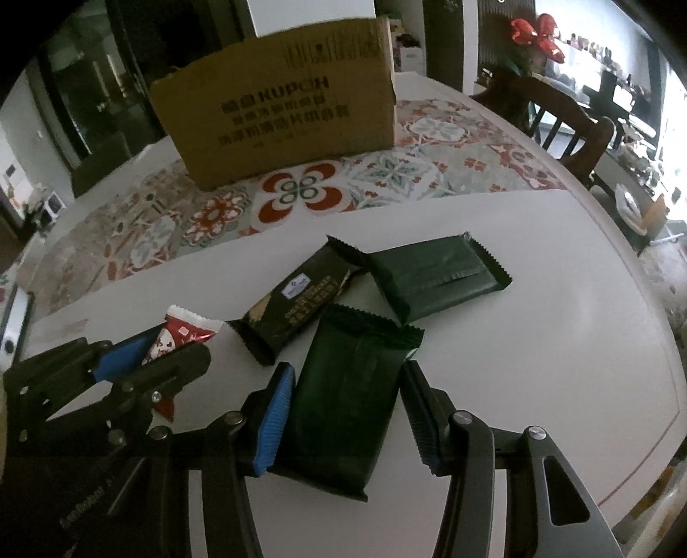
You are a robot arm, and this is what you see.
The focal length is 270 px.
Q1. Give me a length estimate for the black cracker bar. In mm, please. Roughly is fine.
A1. 81 mm

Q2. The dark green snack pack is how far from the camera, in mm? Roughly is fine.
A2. 103 mm

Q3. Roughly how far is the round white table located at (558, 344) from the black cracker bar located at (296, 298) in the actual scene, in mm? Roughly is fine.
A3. 166 mm

